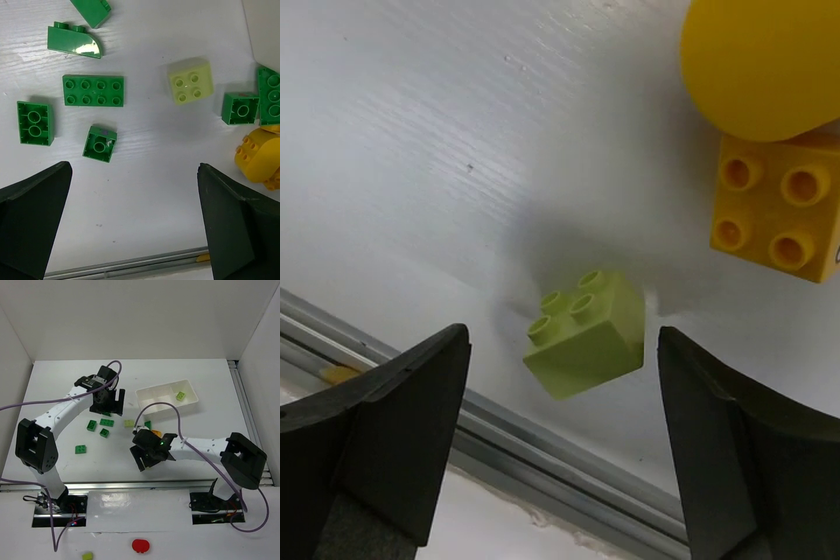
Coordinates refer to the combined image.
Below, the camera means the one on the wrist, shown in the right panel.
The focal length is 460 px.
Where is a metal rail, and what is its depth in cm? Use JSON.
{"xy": [546, 467], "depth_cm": 20.3}
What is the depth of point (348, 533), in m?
0.075
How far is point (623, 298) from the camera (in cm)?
14.1
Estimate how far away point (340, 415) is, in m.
0.074
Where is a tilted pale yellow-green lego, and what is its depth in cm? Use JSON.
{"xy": [587, 330], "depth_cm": 12.7}
